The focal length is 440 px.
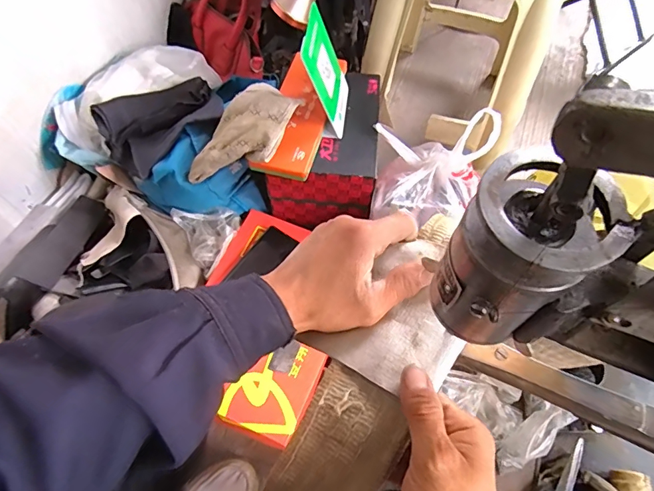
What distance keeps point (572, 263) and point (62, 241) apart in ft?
2.236

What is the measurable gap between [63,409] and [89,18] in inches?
26.04

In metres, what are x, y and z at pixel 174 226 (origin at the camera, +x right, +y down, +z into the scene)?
(-0.239, -0.029, 0.685)

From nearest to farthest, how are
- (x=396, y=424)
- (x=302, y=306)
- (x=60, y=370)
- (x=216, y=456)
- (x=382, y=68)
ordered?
(x=60, y=370) → (x=396, y=424) → (x=302, y=306) → (x=216, y=456) → (x=382, y=68)

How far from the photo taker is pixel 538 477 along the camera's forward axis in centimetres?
58.5

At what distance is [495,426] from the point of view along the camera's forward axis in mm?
594

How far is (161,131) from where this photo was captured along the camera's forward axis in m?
0.661

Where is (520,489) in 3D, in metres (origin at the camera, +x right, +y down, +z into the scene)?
(0.258, 0.326, 0.579)

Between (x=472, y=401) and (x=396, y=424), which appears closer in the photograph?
(x=396, y=424)

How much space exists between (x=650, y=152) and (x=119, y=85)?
0.712m

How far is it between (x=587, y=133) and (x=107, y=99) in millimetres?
684

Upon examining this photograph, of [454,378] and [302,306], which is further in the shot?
[454,378]

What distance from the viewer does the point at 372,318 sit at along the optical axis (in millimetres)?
317

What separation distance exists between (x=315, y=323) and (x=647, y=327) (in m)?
0.204

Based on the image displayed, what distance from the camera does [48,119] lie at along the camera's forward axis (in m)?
0.650

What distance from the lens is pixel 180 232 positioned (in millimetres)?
682

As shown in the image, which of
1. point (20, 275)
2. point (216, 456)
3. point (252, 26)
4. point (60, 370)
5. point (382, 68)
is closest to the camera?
point (60, 370)

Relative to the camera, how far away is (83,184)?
2.335 feet

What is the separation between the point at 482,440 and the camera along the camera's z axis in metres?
0.271

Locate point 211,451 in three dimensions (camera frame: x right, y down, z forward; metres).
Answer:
(-0.173, 0.309, 0.651)

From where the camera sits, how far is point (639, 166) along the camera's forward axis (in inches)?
4.69

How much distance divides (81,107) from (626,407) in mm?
732

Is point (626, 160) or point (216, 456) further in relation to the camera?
point (216, 456)
